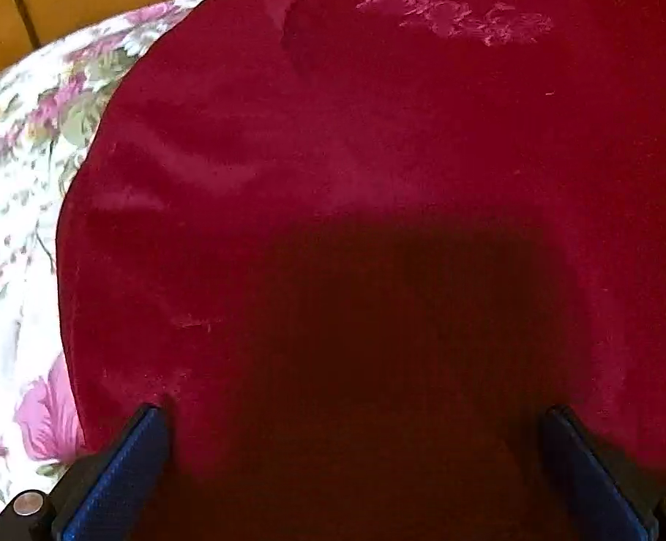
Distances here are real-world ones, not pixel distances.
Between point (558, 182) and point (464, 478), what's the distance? about 11.4 cm
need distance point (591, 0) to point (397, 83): about 22.3 cm
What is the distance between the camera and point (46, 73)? about 30.4 cm
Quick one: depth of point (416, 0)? about 27.5 cm
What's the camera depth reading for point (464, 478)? about 9.3 cm
